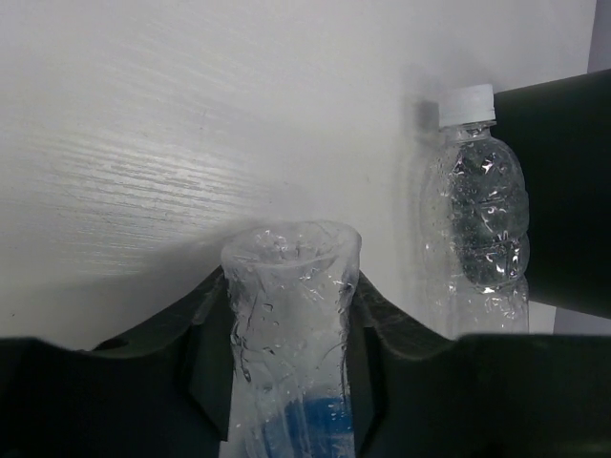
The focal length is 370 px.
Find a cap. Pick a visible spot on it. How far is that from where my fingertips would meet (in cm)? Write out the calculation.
Where the fingertips would meet: pixel (293, 275), depth ≈ 14.9 cm
Cap: pixel (463, 105), depth ≈ 22.0 cm
Forward = object depth − fingertip depth = 22.0 − 14.9 = 7.1 cm
Right of the fingertips ≈ 9.8 cm
Down from the fingertips ≈ -9.3 cm
Straight-line distance = √(forward² + right² + down²) = √(7.1² + 9.8² + (-9.3)²) = 15.3 cm
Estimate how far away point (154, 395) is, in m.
0.07
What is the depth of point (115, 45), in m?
0.12
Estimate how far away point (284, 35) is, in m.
0.17
